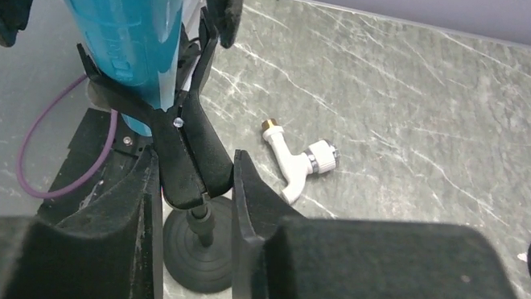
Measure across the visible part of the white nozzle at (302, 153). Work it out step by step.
Actual span ~ 6.9 cm
Opposite edges: (277, 162), (330, 143)
Span in the image = sqrt((330 - 277)**2 + (162 - 143)**2) = 56 px
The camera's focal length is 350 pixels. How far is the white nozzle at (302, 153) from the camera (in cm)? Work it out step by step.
Depth = focal length * actual span / span in the image = 350 * 6.9 / 56 = 43.1 cm
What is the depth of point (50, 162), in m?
0.461
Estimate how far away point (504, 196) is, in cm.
42.7
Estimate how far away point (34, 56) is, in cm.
54.9
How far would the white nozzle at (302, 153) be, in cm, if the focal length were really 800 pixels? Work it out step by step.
Depth = focal length * actual span / span in the image = 800 * 6.9 / 56 = 98.6 cm
